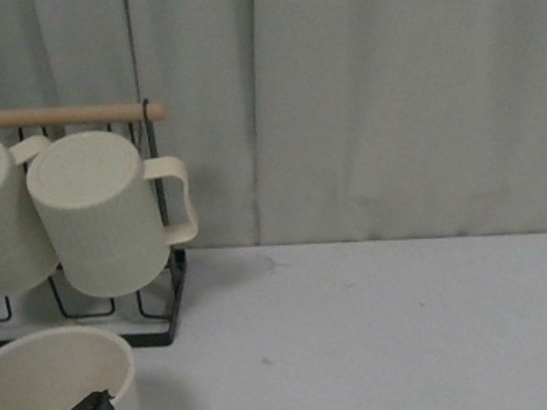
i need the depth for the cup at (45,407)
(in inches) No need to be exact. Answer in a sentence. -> Seen from the camera, the cup at (45,407) lies at a depth of 16 inches.
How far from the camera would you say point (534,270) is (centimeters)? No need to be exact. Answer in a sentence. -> From the lens, point (534,270) is about 59 centimeters away.
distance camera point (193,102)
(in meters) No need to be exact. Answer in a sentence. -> Along the camera's viewing axis, point (193,102) is 0.56 meters out.
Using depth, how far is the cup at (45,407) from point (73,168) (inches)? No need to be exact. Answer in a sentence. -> The actual distance between the cup at (45,407) and point (73,168) is close to 6 inches.
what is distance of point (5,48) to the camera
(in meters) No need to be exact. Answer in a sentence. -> From where the picture was taken, point (5,48) is about 0.53 meters away.
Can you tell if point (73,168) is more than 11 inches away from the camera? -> Yes.
